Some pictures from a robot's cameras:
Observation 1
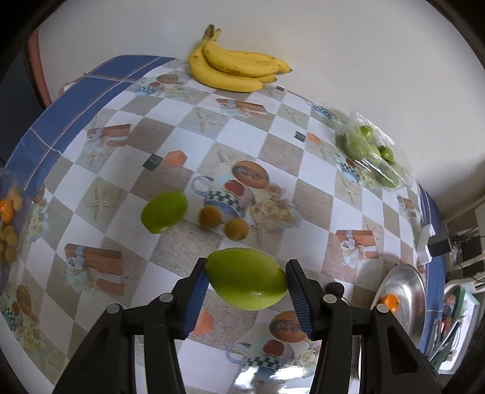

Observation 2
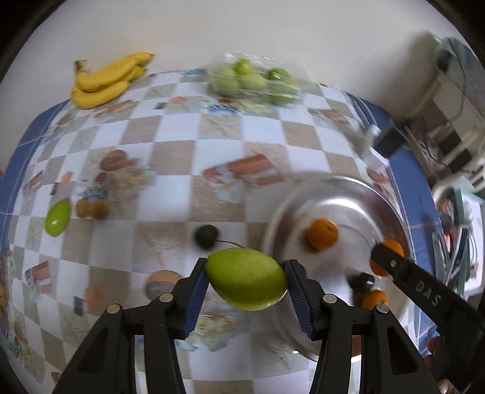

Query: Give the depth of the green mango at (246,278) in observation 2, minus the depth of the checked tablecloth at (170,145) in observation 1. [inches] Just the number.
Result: -5.6
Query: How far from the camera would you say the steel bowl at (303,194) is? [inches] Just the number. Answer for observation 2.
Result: 8.1
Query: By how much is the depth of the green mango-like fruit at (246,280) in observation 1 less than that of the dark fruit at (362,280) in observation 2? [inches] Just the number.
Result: 3.5
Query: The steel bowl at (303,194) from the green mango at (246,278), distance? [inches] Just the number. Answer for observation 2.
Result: 5.6
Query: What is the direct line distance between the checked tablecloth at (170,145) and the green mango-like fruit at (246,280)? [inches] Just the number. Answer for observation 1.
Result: 8.7
